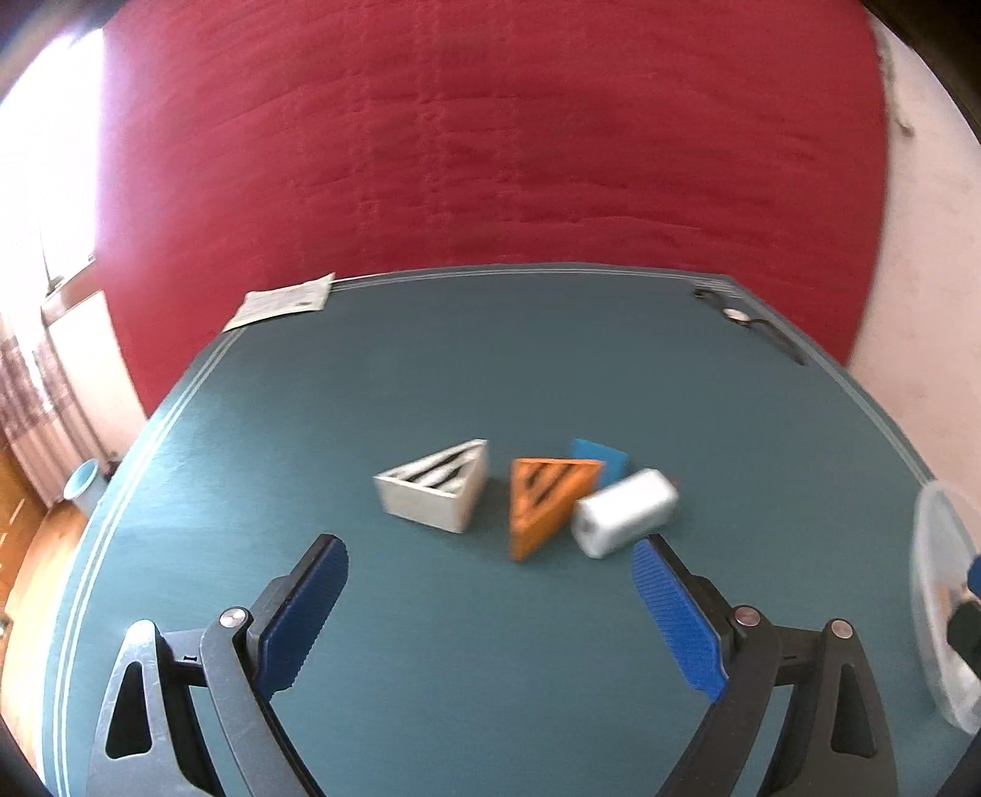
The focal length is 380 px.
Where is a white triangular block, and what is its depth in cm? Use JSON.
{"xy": [434, 491], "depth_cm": 17.0}
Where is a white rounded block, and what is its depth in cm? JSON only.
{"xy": [626, 510], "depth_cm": 16.1}
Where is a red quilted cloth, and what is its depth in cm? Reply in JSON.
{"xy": [490, 153], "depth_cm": 41.7}
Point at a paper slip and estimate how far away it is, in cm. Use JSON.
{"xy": [286, 304], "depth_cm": 42.0}
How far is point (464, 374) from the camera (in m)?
0.295
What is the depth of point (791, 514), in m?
0.183
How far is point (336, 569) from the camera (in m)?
0.099
